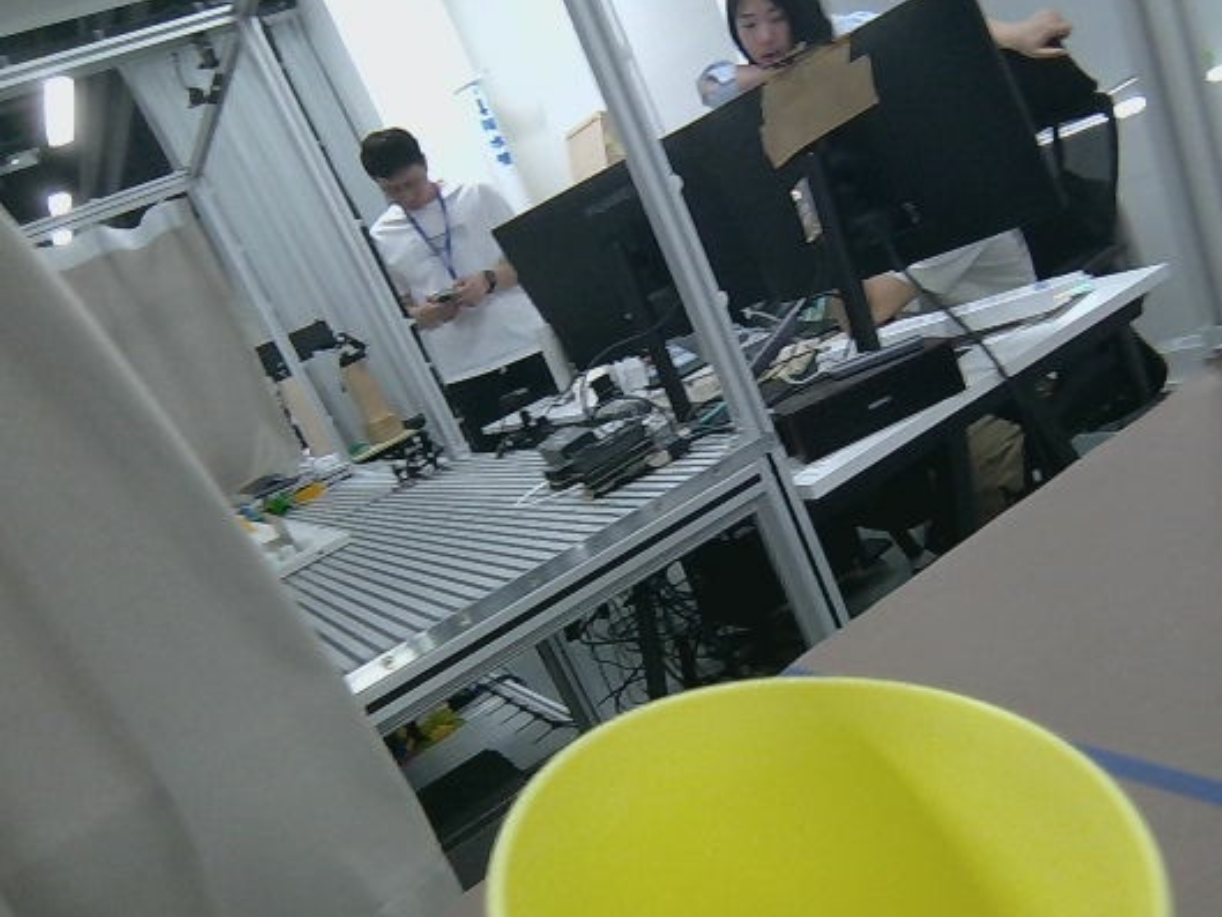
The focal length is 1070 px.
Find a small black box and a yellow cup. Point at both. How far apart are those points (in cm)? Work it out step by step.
Small black box: at (835, 409), depth ~ 137.9 cm
Yellow cup: at (777, 888), depth ~ 15.7 cm
Difference across the image ~ 26.0 cm
Depth difference = 137.9 - 15.7 = 122.2 cm
Distance = sqrt(difference across the image**2 + depth difference**2) = sqrt(26.0**2 + 122.2**2) = 124.9 cm
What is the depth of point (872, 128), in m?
1.561
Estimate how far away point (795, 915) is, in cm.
15.8
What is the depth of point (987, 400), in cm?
144.4
